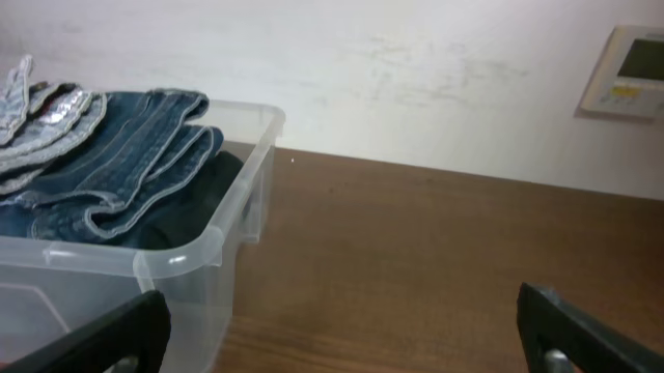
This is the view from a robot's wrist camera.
Would the gripper still be short of the container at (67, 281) after advancing 5 centimeters in the direction it points? Answer: yes
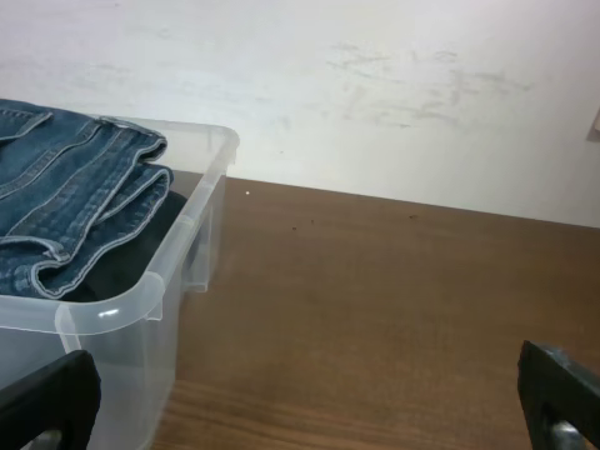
Would the gripper still be short of the black garment at (115, 273) after advancing 7 centimeters in the direction it points? Answer: yes
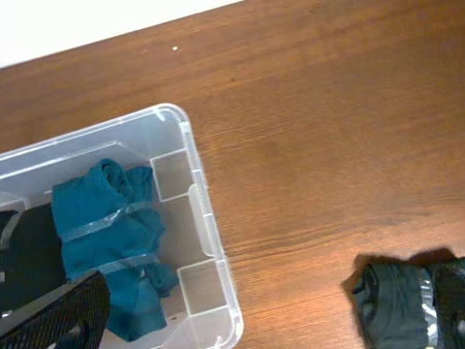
Would the gripper still be short of the blue garment at (100, 193) after advancing 70 centimeters in the direction it points? Answer: no
